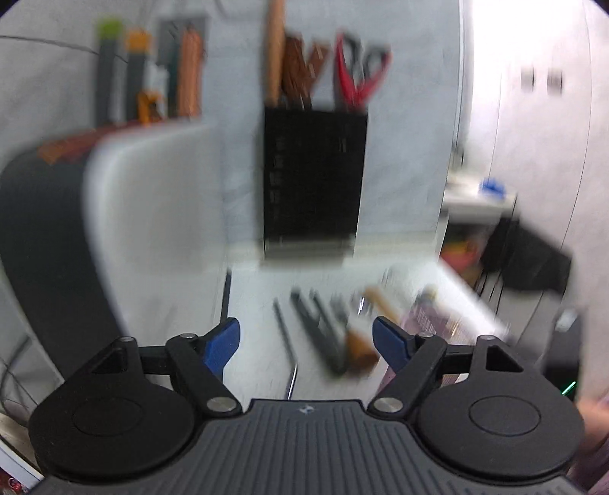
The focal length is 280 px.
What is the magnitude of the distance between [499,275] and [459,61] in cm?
117.3

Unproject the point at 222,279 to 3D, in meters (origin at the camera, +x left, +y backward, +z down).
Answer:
(0.127, -0.425, 0.038)

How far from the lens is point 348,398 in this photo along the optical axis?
0.292 m

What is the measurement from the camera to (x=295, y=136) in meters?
0.388

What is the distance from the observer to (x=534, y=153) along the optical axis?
941mm

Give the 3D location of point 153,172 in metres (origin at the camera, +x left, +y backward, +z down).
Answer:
(0.084, -0.137, -0.046)

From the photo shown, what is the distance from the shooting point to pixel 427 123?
453 mm

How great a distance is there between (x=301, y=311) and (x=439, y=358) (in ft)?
1.140

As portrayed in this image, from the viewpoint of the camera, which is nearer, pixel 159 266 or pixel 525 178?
pixel 159 266

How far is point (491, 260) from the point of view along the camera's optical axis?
4.140ft

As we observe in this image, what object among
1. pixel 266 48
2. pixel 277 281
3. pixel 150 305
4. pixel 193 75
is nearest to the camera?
pixel 150 305

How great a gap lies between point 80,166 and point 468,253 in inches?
63.48

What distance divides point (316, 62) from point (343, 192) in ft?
0.708

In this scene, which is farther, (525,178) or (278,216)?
(525,178)

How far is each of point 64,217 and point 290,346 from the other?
32.2cm

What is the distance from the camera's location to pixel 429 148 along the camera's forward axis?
18.85 inches

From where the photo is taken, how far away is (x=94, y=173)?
8.1 centimetres

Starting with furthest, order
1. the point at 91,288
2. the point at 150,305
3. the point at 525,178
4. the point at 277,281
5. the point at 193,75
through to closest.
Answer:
the point at 525,178 → the point at 277,281 → the point at 193,75 → the point at 150,305 → the point at 91,288

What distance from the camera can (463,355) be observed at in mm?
82

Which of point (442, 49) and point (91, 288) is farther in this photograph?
point (442, 49)

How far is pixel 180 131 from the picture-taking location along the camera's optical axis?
19.0 centimetres

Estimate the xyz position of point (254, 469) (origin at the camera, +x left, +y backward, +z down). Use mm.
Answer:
(9, -40, 39)

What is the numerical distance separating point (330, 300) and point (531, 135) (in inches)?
51.45
